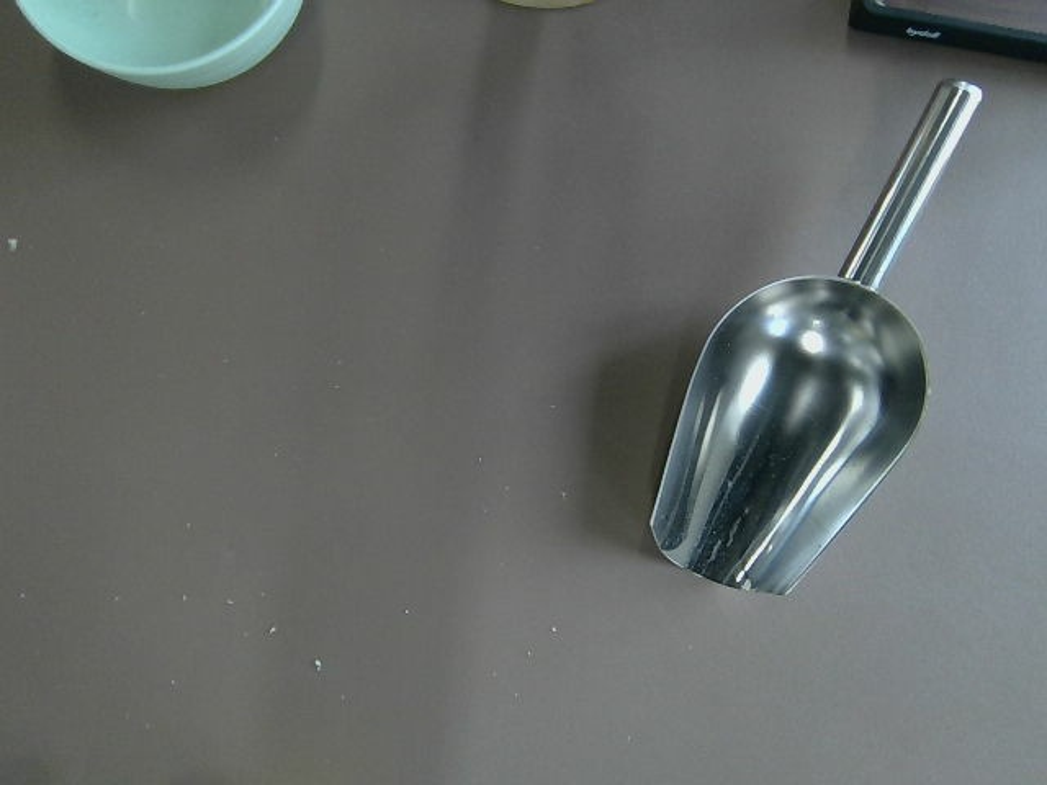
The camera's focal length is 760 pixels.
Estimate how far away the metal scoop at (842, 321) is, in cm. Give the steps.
Real size ≈ 23.6 cm
Opposite edges: (714, 580), (962, 83)
Size in pixels = √((962 − 714)² + (580 − 83)²) = 555 px
Distance = focal length × real size ÷ size in pixels = 760 × 23.6 ÷ 555 = 32.3 cm
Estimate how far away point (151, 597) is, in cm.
36.3
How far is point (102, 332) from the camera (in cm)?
37.0
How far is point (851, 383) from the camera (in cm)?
33.3
